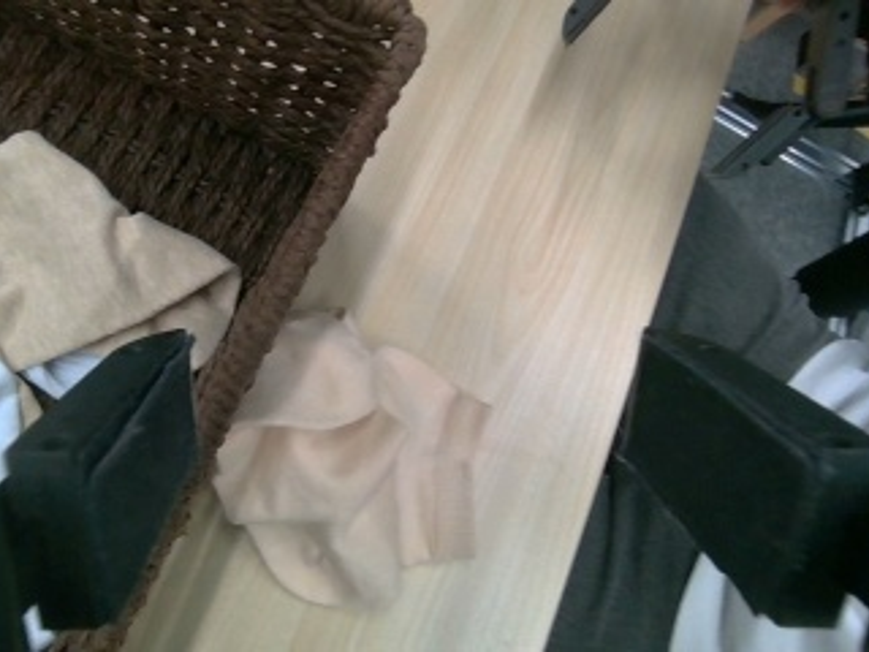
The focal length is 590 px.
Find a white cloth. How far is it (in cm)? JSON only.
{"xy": [340, 482], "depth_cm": 22.2}
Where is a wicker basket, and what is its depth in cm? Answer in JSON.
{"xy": [218, 101], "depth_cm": 24.6}
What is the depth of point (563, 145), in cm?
31.9
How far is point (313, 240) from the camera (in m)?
0.151
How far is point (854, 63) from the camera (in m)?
0.236
